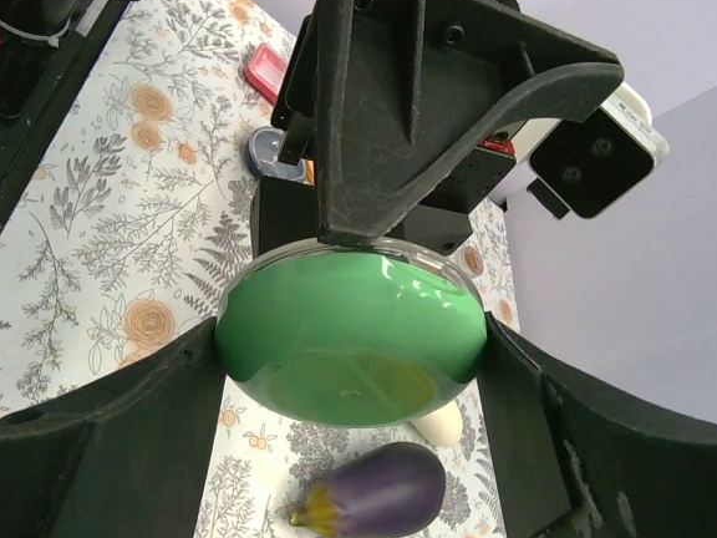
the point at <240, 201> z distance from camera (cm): 48.8
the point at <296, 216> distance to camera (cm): 18.9
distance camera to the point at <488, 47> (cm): 14.9
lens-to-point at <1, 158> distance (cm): 34.8
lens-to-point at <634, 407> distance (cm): 8.1
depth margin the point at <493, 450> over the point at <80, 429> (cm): 6.0
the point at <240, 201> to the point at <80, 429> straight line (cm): 43.6
